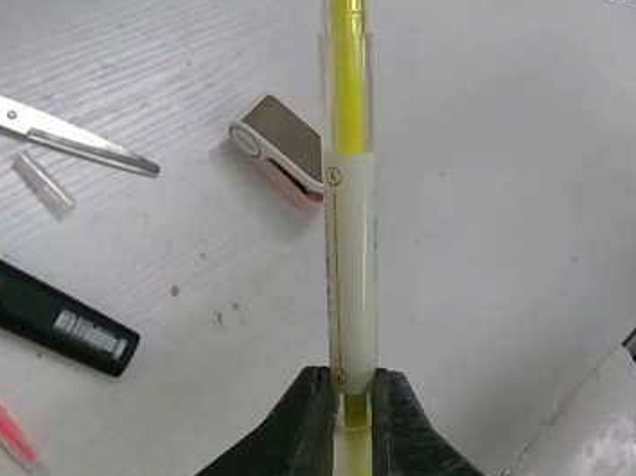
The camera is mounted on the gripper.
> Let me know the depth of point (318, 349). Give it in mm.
393 mm
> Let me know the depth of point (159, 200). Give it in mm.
376 mm
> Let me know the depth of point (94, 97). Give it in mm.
374 mm
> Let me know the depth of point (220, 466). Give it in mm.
91 mm
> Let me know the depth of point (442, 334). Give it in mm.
432 mm
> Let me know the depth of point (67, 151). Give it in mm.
361 mm
